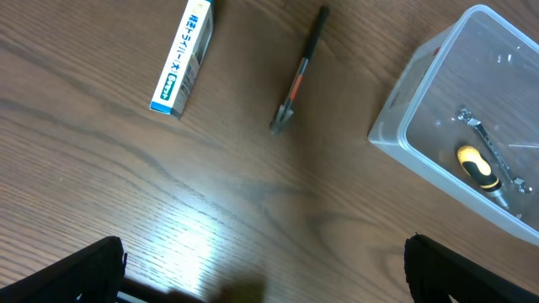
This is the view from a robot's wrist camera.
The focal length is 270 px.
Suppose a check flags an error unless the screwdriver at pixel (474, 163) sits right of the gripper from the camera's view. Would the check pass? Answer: yes
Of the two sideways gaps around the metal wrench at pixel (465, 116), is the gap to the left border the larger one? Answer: yes
